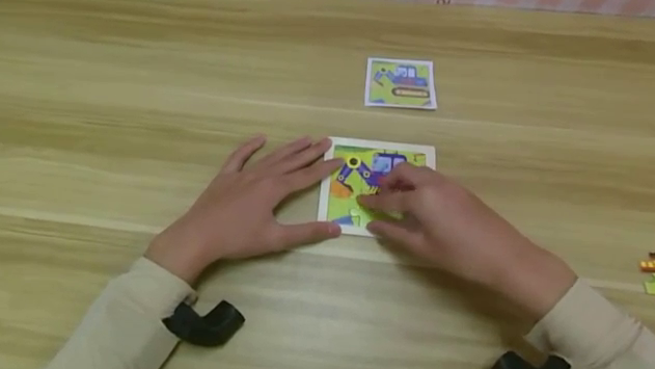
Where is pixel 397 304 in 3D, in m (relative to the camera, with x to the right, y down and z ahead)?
(0.059, 0.113, 0.471)

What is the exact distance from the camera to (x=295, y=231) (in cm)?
46.5

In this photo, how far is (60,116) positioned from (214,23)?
8.39 inches

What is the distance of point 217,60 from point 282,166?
7.10 inches

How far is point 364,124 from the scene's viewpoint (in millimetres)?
542

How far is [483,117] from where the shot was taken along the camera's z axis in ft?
1.81

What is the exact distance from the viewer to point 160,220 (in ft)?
1.58

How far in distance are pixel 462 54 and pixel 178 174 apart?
13.53 inches

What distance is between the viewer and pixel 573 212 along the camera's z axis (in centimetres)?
51.8

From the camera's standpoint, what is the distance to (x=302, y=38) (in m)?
0.59

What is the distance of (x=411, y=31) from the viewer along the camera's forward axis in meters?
0.60

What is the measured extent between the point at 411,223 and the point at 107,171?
29.8 cm

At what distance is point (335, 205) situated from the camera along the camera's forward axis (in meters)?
0.51

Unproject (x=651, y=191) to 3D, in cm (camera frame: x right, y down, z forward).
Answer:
(30.2, 0.5, 52.2)

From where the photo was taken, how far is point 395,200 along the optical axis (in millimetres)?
451

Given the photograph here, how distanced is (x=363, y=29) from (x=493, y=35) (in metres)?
0.15

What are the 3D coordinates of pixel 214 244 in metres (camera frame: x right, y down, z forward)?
(-0.093, 0.054, 0.427)
